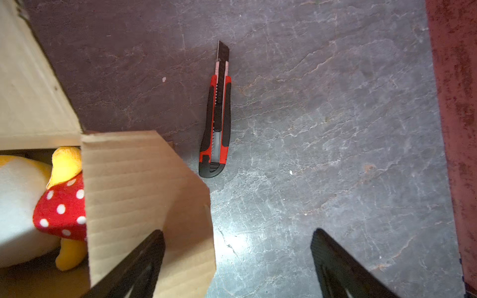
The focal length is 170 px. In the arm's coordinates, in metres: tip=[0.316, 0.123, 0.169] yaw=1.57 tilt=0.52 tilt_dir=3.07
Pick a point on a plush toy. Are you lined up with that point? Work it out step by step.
Plush toy: at (58, 214)
Going straight down, the gripper lands at: (229, 186)
Error right in the image ≈ -0.164 m
Error up in the image ≈ -0.009 m
Image right, in the arm's axes = (cos(yaw), sin(yaw)) = (cos(1.57), sin(1.57)) = (0.001, 1.000)
Image up, in the arm's axes = (-sin(yaw), cos(yaw)) = (-1.000, 0.001)
Move = error right × image right + error up × image up = -0.164 × (0.001, 1.000) + (-0.009) × (-1.000, 0.001) = (0.009, -0.164) m
Goal = tip + move = (0.316, 0.123) + (0.009, -0.164) = (0.325, -0.041) m
Length of the move = √(0.009² + (-0.164)²) = 0.164 m
Lined up (within 0.02 m)? 0.164 ≥ 0.02, so no
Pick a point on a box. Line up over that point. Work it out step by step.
Box: at (144, 191)
Going straight down, the gripper lands at: (229, 186)
Error right in the image ≈ -0.052 m
Error up in the image ≈ 0.024 m (as if seen from straight overhead; perspective puts the point's pixel below the landing spot)
Image right, in the arm's axes = (cos(yaw), sin(yaw)) = (cos(1.57), sin(1.57)) = (0.001, 1.000)
Image up, in the arm's axes = (-sin(yaw), cos(yaw)) = (-1.000, 0.001)
Move = error right × image right + error up × image up = -0.052 × (0.001, 1.000) + 0.024 × (-1.000, 0.001) = (-0.024, -0.052) m
Goal = tip + move = (0.316, 0.123) + (-0.024, -0.052) = (0.292, 0.071) m
Length of the move = √((-0.024)² + (-0.052)²) = 0.057 m
Lined up already (within 0.02 m)? 0.057 ≥ 0.02, so no
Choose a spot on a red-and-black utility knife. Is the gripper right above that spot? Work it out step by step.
Red-and-black utility knife: at (216, 140)
Going straight down, the gripper lands at: (229, 186)
Error right in the image ≈ -0.019 m
Error up in the image ≈ 0.064 m
Image right, in the arm's axes = (cos(yaw), sin(yaw)) = (cos(1.57), sin(1.57)) = (0.001, 1.000)
Image up, in the arm's axes = (-sin(yaw), cos(yaw)) = (-1.000, 0.001)
Move = error right × image right + error up × image up = -0.019 × (0.001, 1.000) + 0.064 × (-1.000, 0.001) = (-0.064, -0.019) m
Goal = tip + move = (0.316, 0.123) + (-0.064, -0.019) = (0.252, 0.104) m
Length of the move = √((-0.064)² + (-0.019)²) = 0.067 m
Lined up (within 0.02 m)? 0.067 ≥ 0.02, so no
